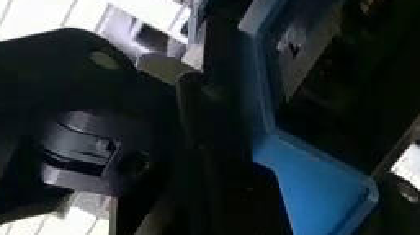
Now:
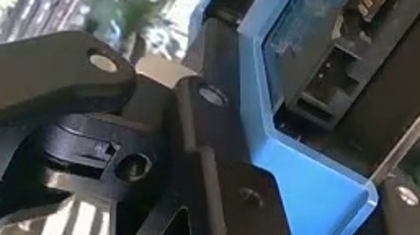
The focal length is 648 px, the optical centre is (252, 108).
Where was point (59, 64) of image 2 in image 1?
on the gripper
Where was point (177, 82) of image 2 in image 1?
moved
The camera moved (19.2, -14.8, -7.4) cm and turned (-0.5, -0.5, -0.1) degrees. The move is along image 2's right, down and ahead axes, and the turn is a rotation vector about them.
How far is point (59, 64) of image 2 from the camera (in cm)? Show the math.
Same point in image 1: it moves with the camera, so can't triangulate
Depth by eye ≈ 10.0 cm
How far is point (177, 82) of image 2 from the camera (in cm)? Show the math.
Same point in image 1: it moved, so can't triangulate
Depth by eye ≈ 12.1 cm
